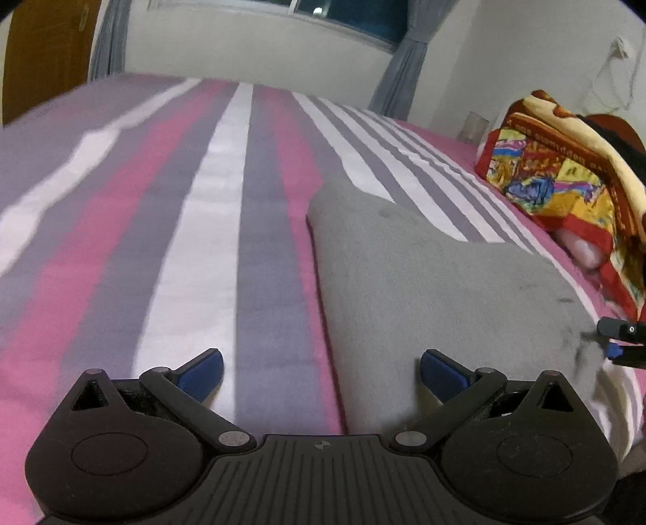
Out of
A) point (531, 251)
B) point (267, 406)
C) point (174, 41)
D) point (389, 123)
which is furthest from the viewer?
point (174, 41)

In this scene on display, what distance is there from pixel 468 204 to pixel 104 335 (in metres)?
0.568

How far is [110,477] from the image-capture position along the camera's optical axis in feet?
0.121

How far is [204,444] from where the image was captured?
59 mm

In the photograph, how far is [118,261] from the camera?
0.568ft

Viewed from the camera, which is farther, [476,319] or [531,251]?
[531,251]

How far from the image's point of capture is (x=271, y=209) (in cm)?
27.7

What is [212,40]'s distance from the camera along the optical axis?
4.041 feet

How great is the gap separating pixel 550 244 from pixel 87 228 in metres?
0.829

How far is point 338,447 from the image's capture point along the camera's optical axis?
58 millimetres

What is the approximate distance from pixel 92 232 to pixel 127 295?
8.1 cm

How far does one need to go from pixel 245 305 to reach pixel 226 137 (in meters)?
0.321

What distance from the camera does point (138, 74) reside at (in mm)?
748

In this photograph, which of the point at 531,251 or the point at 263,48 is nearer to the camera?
the point at 531,251

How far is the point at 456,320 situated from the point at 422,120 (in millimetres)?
2124

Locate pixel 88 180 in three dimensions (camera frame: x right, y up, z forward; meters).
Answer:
(-0.248, 0.099, 0.229)

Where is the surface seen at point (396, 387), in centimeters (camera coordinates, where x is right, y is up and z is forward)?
(3.4, -5.5, 13.9)

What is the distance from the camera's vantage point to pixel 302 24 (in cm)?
131.0

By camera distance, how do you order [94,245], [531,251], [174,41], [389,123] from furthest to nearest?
[174,41] > [389,123] > [531,251] > [94,245]

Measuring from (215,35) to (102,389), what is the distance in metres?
1.895

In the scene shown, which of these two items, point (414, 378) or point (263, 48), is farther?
point (263, 48)

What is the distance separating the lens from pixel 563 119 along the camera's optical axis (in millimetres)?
581

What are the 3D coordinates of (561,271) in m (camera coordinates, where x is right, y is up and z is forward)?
(0.467, 0.008, 0.465)
